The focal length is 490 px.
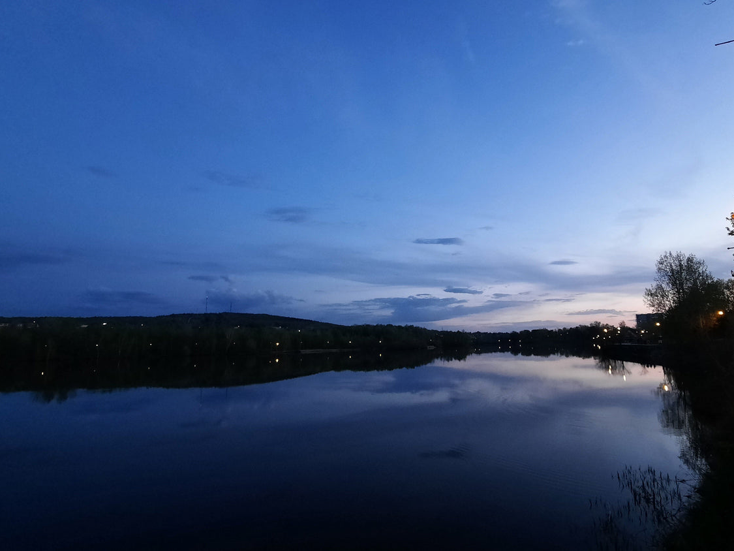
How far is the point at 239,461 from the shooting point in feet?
49.8

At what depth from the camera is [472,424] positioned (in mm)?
19673

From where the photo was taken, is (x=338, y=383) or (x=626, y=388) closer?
(x=626, y=388)

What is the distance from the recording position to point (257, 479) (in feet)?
43.2

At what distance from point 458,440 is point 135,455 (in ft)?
35.4

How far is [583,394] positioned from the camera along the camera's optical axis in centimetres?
2769

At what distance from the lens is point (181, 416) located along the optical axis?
25.4 meters

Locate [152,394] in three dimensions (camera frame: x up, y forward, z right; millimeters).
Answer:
(-8328, 35653, -14821)

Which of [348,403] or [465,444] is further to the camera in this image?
[348,403]

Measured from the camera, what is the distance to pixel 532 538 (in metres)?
8.64

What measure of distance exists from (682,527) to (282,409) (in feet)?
69.5

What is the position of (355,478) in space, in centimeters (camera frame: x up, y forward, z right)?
(-530, 1281, -26)

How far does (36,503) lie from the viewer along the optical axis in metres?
12.2

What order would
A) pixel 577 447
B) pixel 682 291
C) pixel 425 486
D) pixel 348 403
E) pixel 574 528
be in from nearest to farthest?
pixel 574 528
pixel 425 486
pixel 577 447
pixel 348 403
pixel 682 291

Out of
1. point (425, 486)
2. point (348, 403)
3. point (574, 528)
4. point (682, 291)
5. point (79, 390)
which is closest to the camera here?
point (574, 528)

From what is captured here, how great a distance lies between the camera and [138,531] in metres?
10.1

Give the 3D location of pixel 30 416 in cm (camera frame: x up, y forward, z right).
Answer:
(-722, 2678, -1712)

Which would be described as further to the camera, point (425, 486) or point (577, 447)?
point (577, 447)

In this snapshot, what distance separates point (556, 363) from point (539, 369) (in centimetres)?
1169

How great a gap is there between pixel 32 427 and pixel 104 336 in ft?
202

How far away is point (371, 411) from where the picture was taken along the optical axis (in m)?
24.5

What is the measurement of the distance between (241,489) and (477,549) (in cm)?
636

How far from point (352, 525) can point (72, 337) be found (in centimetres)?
7920
